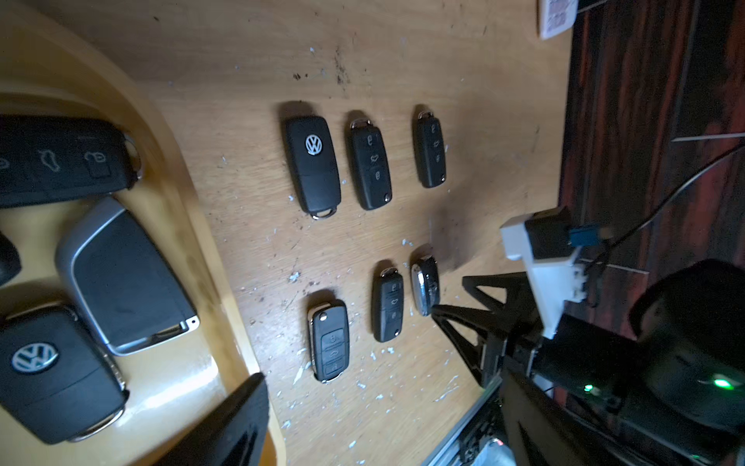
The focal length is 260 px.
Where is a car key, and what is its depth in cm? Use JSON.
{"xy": [314, 169], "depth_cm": 19.0}
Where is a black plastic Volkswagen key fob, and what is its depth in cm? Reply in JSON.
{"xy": [366, 138], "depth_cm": 21.4}
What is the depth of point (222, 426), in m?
0.075
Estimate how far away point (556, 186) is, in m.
0.536
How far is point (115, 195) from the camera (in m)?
0.135
